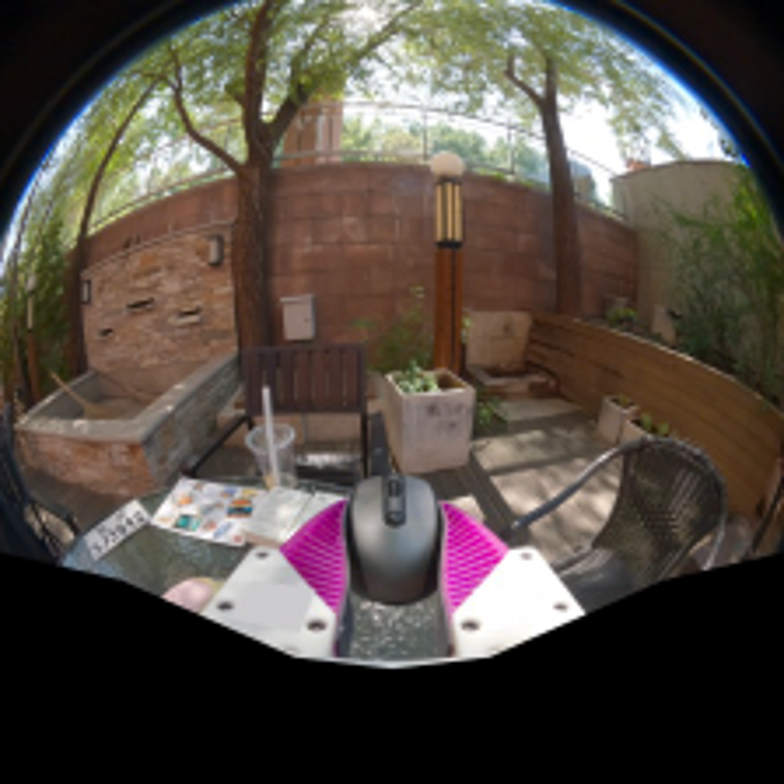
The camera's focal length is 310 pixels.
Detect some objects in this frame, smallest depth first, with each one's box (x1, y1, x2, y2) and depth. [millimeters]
sticker sheet: [154, 480, 266, 546], 444 mm
clear plastic cup: [245, 424, 298, 490], 518 mm
brown wooden bench: [186, 343, 388, 486], 1135 mm
wooden lamp post: [430, 150, 466, 374], 1699 mm
white square planter: [385, 368, 476, 472], 1702 mm
white square planter: [620, 420, 651, 444], 1759 mm
white square planter: [598, 396, 637, 444], 1992 mm
green potted plant: [606, 304, 637, 332], 2572 mm
gray wall box: [280, 294, 315, 340], 2979 mm

